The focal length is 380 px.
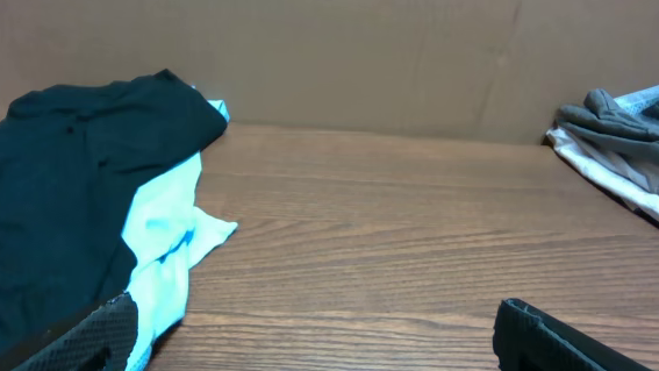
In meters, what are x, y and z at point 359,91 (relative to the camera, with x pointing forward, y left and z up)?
(0.609, -0.048, 0.152)

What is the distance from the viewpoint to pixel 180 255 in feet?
1.05

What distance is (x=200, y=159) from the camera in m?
0.49

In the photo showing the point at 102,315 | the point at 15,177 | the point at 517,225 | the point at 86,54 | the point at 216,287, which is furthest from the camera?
the point at 86,54

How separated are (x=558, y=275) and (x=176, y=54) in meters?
0.56

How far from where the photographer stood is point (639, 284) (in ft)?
1.29

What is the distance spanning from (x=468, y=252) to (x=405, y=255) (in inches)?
2.85

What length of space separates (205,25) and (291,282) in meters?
0.39

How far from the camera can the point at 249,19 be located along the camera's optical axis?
0.53 meters

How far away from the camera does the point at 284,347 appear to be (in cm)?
27.4

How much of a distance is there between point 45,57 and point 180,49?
0.19 m

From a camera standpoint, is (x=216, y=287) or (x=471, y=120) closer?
(x=216, y=287)

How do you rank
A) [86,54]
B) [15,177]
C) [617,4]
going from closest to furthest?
1. [15,177]
2. [86,54]
3. [617,4]

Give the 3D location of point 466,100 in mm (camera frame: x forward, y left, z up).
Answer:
(650, -234, 145)

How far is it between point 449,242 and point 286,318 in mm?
201

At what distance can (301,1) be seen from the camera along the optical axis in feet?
1.72

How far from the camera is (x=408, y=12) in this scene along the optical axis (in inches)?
21.74

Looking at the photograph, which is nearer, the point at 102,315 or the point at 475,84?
the point at 102,315

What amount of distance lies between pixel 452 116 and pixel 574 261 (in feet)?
1.07

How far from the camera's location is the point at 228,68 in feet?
1.84

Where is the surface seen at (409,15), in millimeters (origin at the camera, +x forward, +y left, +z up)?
(556, -118, 251)

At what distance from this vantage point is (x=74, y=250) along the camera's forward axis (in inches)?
10.75
